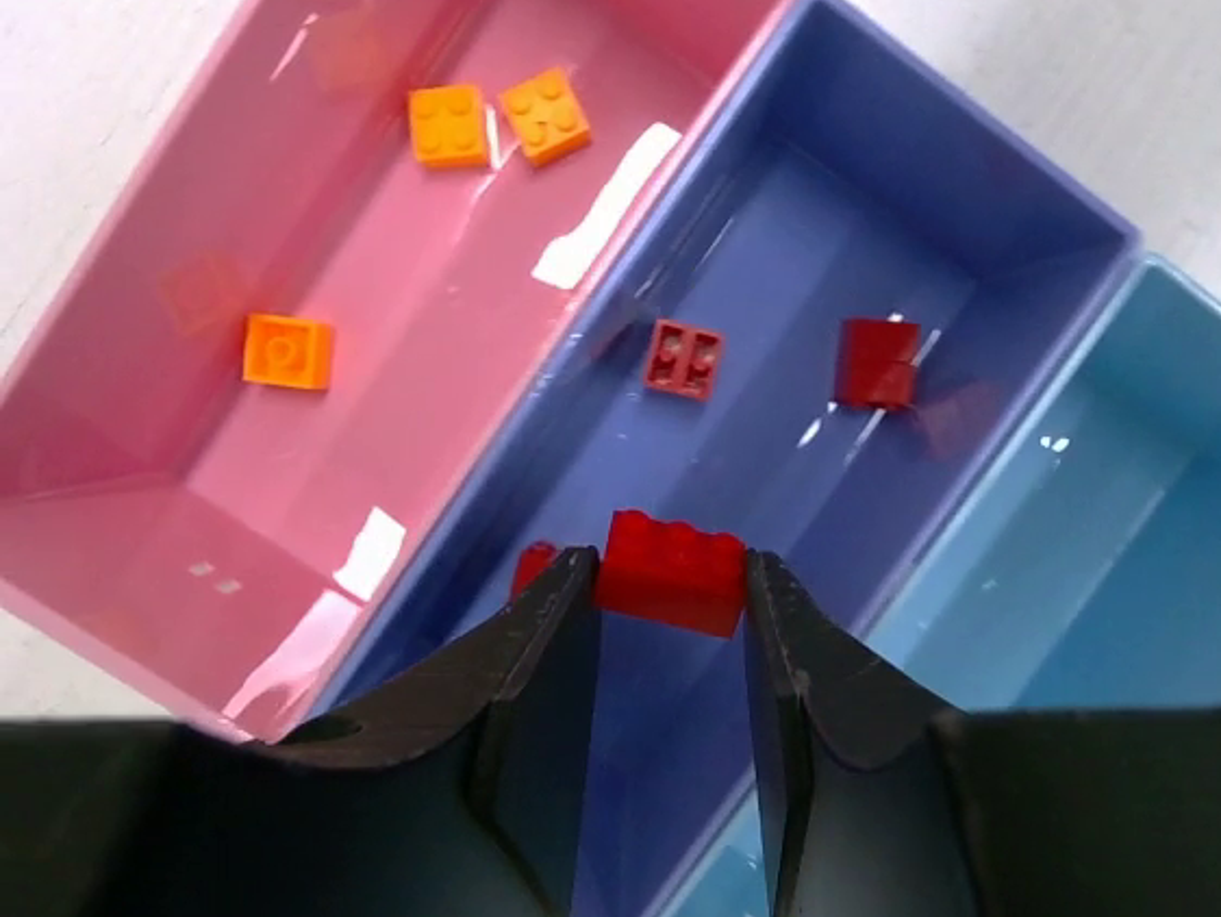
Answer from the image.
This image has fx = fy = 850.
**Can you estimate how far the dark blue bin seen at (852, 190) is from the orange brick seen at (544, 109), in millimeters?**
77 mm

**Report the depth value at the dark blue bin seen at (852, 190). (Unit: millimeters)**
211 mm

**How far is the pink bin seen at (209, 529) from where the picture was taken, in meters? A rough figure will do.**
0.20 m

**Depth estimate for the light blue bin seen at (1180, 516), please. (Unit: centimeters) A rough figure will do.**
21 cm

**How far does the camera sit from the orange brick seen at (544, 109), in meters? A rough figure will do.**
0.20 m

